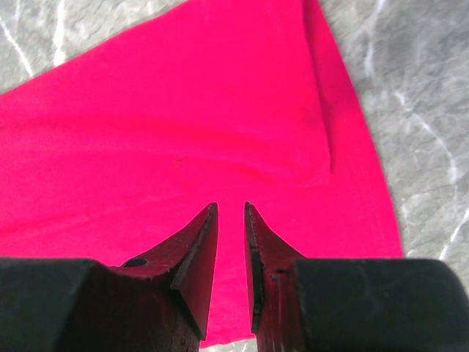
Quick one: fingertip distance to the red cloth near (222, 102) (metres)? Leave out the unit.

0.091

